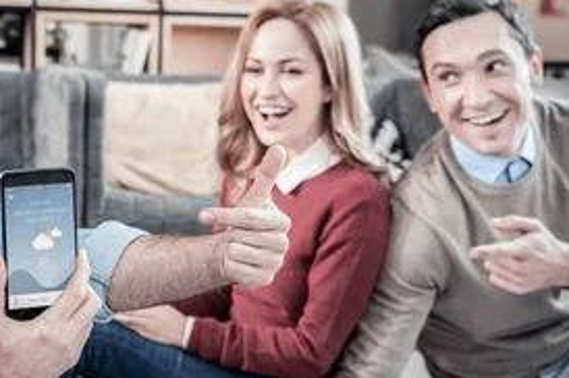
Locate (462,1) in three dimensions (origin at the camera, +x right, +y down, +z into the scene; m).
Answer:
(0.29, -0.30, 1.83)

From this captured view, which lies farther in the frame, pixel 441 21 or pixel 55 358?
pixel 441 21

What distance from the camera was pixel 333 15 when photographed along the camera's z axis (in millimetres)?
1965

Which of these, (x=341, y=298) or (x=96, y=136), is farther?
(x=96, y=136)

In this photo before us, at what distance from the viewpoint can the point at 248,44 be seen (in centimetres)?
199

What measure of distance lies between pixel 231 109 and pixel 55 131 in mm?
1450

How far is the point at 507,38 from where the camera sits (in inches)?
72.4

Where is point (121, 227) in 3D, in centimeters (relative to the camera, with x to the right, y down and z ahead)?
(-24, 6, 160)

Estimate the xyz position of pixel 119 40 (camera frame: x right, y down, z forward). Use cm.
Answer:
(-73, -66, 486)

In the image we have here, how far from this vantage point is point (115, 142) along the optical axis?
3.63 metres

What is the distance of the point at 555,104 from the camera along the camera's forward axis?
204 cm

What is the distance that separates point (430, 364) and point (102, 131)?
1609 mm

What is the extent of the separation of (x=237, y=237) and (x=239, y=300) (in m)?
0.57

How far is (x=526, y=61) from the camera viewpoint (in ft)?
6.20

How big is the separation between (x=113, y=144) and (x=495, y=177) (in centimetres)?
197

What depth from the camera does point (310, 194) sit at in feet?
6.15

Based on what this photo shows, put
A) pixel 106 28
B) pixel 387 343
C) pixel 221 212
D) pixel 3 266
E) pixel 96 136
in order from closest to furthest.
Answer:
1. pixel 3 266
2. pixel 221 212
3. pixel 387 343
4. pixel 96 136
5. pixel 106 28

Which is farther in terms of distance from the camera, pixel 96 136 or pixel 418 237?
pixel 96 136

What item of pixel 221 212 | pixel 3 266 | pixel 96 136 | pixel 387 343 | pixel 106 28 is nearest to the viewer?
pixel 3 266

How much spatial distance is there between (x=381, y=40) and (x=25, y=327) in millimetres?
12658

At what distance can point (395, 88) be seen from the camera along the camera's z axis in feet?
13.8

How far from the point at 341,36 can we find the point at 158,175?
176cm

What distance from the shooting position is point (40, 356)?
1.12m
